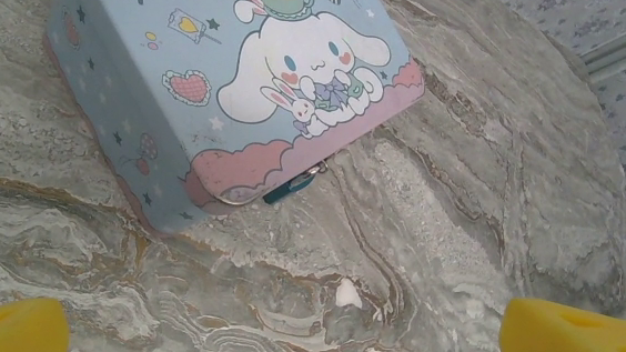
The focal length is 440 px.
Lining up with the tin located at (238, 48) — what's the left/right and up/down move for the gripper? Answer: About 0.019 metres left and 0.034 metres up.
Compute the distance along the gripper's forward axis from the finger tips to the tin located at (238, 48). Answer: 0.122 metres from the fingertips.
